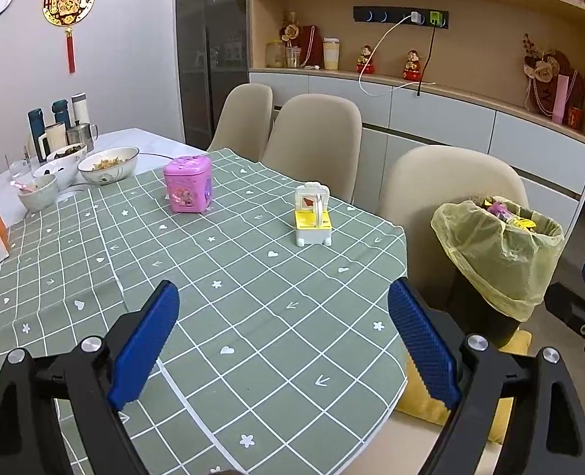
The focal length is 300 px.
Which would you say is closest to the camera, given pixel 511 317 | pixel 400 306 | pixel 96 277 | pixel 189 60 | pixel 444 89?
pixel 400 306

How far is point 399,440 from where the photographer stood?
0.461 metres

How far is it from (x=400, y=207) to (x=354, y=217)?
11.4cm

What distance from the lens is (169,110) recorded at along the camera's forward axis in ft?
6.555

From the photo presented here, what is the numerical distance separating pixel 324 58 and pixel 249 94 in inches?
17.43

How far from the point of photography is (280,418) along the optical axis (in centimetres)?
24.2

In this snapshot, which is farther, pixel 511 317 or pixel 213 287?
pixel 511 317

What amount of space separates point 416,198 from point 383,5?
3.700 ft

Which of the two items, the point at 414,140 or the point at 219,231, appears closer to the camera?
the point at 219,231

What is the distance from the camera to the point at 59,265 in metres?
0.384

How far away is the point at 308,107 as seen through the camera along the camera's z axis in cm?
108.0

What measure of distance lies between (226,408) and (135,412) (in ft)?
0.306

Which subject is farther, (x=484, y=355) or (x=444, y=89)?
(x=444, y=89)

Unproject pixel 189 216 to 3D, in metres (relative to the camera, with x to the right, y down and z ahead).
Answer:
(-0.191, -0.038, 0.525)

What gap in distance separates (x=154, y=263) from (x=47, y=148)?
877 millimetres

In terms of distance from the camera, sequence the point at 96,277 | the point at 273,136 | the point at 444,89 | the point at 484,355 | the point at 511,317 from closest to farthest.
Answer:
1. the point at 484,355
2. the point at 96,277
3. the point at 511,317
4. the point at 444,89
5. the point at 273,136

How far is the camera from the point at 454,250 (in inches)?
19.06

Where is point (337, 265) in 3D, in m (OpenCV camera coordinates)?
(0.065, 0.041, 0.426)

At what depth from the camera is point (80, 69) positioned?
1326mm

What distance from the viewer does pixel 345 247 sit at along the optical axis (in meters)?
0.459

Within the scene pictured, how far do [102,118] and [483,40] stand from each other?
2.300 m

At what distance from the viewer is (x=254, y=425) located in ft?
0.769

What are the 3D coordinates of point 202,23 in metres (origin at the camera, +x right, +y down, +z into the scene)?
(-0.575, -1.366, 1.464)
